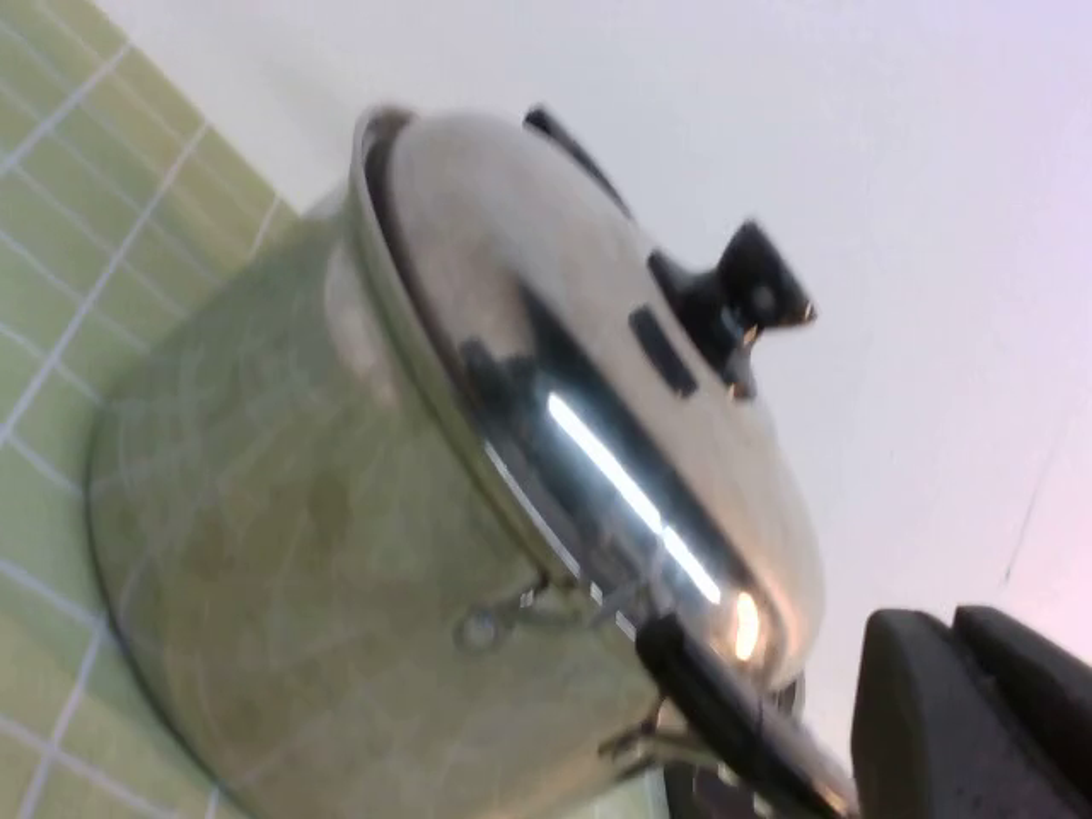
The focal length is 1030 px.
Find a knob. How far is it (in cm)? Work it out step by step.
Location: (748, 297)
Edge pixels: (689, 333), (787, 266)
Size in the image = sqrt((787 - 689)^2 + (333 - 266)^2) = 119 px
True size ≈ 4.1 cm
Distance = focal length * true size / size in the image = 1030 * 4.1 / 119 = 35.5 cm
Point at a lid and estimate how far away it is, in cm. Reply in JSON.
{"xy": [598, 367], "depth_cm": 27.2}
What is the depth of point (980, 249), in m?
0.585
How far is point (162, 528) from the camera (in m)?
0.289
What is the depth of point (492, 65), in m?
0.534
